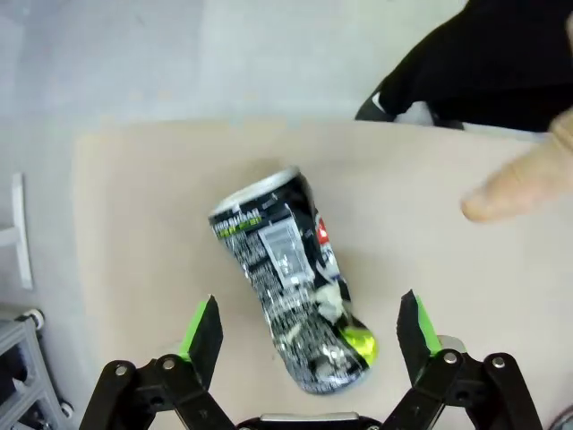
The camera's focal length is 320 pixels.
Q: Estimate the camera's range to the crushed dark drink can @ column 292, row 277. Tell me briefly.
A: Looks like 14.7 centimeters.
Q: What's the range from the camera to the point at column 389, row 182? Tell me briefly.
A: I'd say 18.6 centimeters.
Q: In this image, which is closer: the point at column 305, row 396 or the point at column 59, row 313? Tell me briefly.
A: It's the point at column 305, row 396.
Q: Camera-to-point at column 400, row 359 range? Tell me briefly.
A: The depth is 20.2 centimeters.
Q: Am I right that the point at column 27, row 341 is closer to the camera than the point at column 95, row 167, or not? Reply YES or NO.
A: NO
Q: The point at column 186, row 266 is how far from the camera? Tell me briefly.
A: Approximately 18.6 centimeters.
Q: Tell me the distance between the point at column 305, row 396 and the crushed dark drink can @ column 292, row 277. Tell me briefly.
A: Just about 11.1 centimeters.
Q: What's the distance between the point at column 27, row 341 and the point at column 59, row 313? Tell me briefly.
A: That's roughly 20.5 centimeters.
